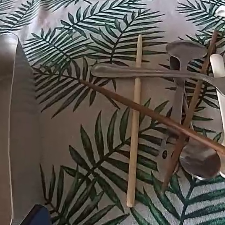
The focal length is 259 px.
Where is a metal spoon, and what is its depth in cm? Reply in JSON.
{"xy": [200, 162], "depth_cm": 18.7}
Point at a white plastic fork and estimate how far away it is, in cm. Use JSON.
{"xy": [224, 110], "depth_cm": 21.6}
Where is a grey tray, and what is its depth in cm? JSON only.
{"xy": [12, 122], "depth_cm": 15.1}
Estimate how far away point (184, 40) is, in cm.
27.5
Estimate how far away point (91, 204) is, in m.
0.174
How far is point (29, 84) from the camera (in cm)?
21.4
